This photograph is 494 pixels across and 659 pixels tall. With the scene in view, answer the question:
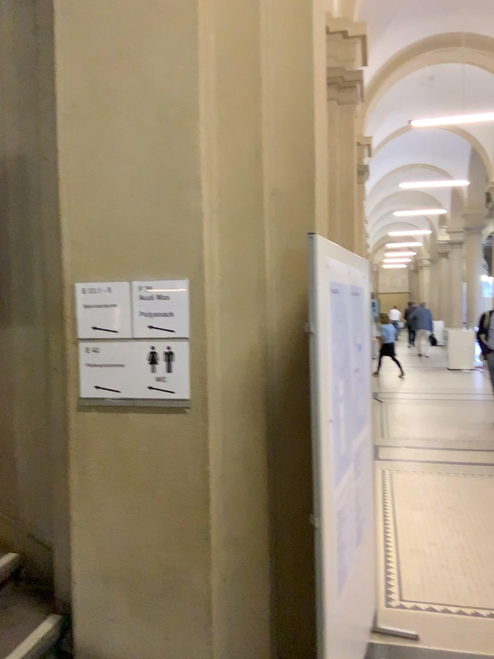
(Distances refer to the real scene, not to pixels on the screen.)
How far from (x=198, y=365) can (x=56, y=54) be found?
124 cm

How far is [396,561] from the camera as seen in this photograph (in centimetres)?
363

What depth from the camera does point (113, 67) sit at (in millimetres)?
1939

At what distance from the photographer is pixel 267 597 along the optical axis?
7.04 feet

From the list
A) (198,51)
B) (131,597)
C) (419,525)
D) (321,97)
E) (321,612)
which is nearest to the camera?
(321,612)

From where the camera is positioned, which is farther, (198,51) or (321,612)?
(198,51)

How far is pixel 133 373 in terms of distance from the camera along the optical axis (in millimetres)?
1969

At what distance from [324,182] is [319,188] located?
3.6 inches

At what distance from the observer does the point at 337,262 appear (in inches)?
82.9

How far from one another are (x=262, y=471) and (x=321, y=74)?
5.23 feet

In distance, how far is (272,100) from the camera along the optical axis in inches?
84.7

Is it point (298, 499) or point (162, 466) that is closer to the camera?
point (162, 466)

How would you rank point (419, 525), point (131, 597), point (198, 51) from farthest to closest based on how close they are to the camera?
point (419, 525)
point (131, 597)
point (198, 51)

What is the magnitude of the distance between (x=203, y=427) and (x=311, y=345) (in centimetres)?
51

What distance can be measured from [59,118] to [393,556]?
11.0 ft

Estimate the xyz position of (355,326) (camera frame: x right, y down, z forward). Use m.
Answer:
(0.46, 0.00, 2.33)

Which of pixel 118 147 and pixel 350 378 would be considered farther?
pixel 350 378

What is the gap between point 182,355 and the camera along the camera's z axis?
1.93 m

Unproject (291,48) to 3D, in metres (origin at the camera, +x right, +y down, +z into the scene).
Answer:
(0.17, -1.09, 2.14)

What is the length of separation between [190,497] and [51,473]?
81 cm

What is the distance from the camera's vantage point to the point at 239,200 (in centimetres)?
203

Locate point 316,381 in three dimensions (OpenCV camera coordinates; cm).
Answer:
(21, 17, 170)

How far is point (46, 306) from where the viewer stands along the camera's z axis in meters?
2.33
